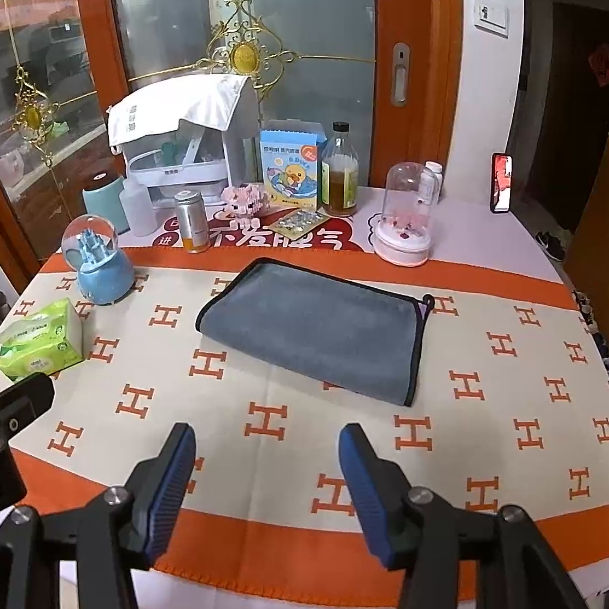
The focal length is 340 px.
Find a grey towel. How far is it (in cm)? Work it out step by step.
Location: (352, 335)
Opposite edges: (207, 303), (420, 351)
Apparent size = √((420 - 207)² + (351 - 303)²) = 218 px
Real size ≈ 30.2 cm
Depth = focal length · real size / apparent size = 340 · 30.2 / 218 = 47.1 cm
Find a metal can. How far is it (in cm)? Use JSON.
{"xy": [190, 212], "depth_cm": 54.5}
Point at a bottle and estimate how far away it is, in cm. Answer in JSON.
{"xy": [340, 167], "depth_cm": 57.2}
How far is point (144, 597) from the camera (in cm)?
25.8
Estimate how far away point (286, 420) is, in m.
0.384
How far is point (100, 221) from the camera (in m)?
0.463
